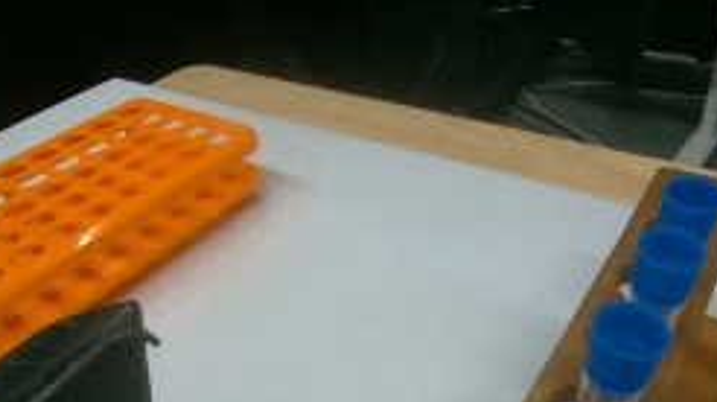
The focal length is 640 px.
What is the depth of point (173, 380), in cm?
30.6
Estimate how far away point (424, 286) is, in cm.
34.2
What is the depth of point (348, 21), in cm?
154.3
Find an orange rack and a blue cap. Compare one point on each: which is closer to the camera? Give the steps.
Orange rack: pixel (1, 254), depth ≈ 31.7 cm
Blue cap: pixel (631, 336), depth ≈ 13.9 cm
Comparison: 13.9 < 31.7
Closer: blue cap
